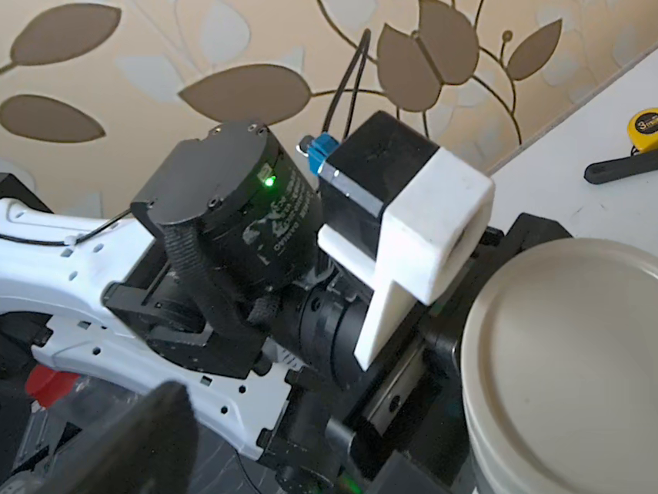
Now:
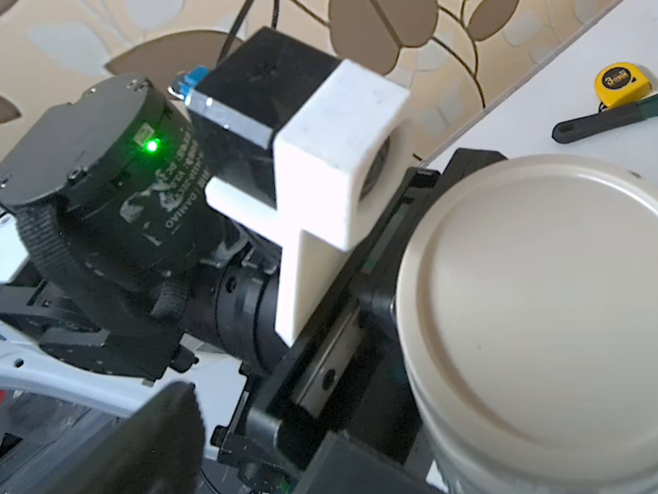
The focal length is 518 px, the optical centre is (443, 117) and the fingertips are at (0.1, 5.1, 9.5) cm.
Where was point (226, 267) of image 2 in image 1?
[313, 289]
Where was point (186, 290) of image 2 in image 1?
[277, 303]
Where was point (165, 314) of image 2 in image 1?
[259, 323]
